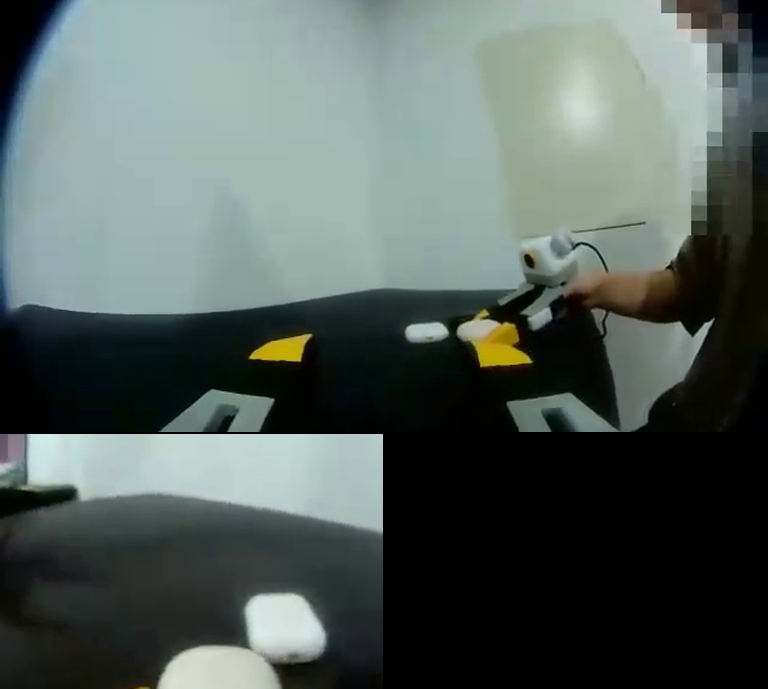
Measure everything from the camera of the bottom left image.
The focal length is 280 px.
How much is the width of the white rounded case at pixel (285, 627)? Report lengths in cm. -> 4.5
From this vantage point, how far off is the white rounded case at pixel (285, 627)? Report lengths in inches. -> 6.0
